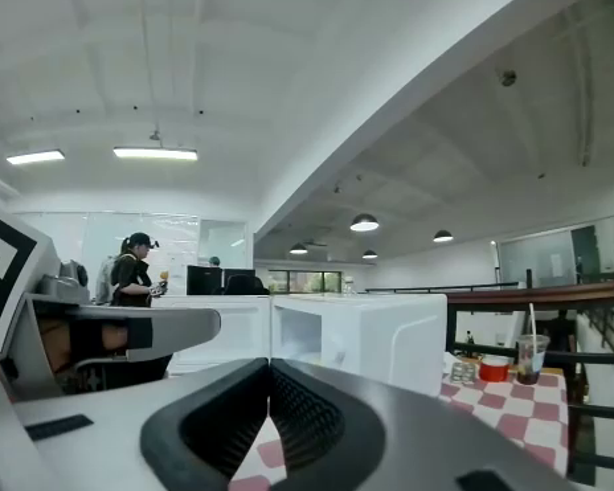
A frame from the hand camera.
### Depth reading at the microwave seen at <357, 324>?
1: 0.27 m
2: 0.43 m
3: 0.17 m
1: 0.27 m

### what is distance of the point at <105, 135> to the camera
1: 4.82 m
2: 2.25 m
2: 2.25 m

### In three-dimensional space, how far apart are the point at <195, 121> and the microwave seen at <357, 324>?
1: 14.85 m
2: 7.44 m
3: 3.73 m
3: 3.73 m

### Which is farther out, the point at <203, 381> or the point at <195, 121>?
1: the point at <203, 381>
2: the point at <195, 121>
2: the point at <195, 121>

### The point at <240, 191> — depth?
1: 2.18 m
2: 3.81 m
2: 3.81 m

